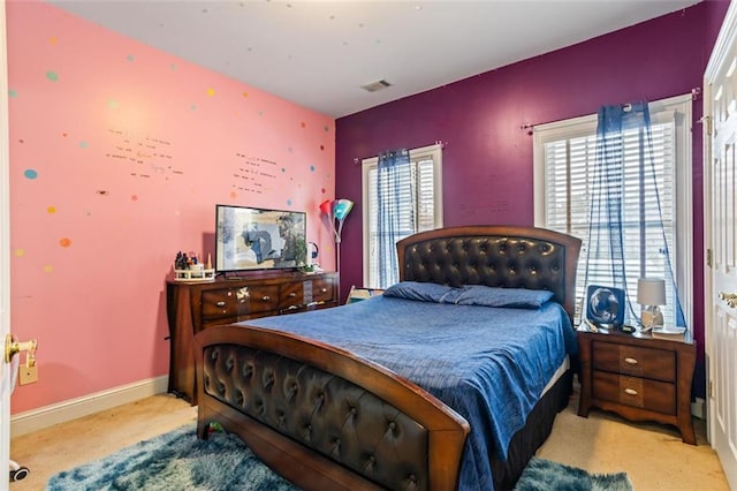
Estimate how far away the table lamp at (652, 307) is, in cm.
250.6
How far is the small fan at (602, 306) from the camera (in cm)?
276.0
